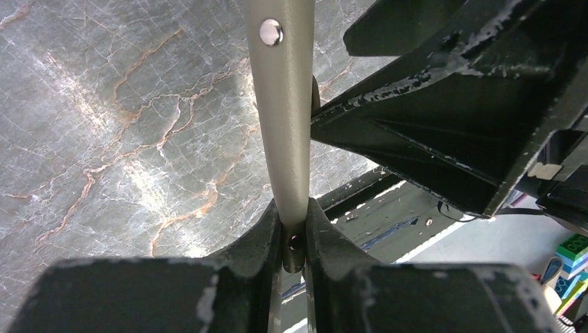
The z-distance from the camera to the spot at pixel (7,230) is 19.5 centimeters.
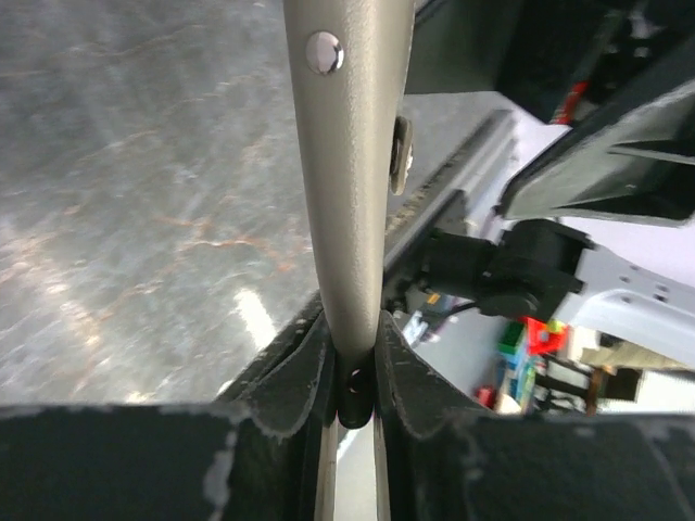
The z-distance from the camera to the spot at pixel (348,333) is 10.6 centimeters.
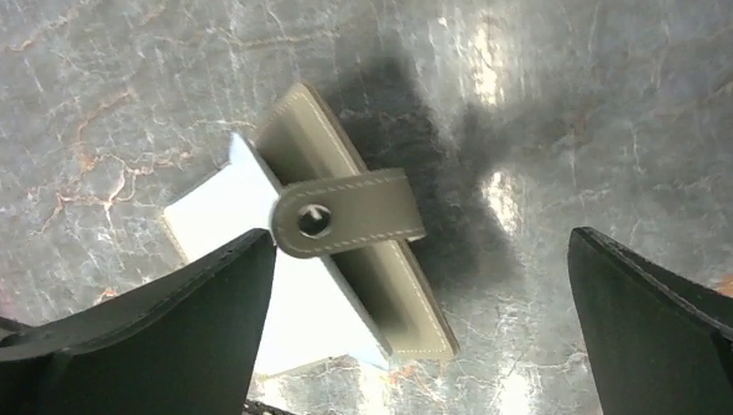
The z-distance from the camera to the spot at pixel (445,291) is 21.2 centimeters.
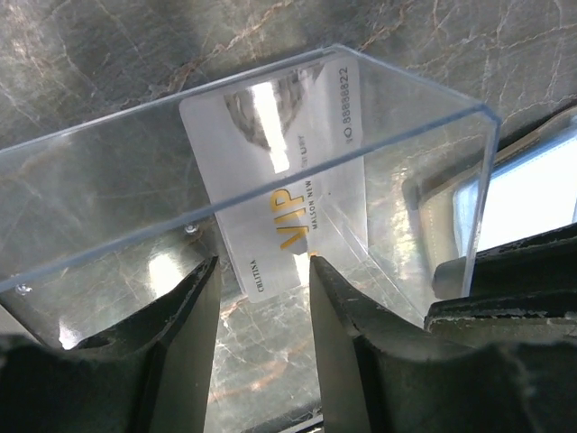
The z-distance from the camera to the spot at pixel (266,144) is 12.5 centimeters.
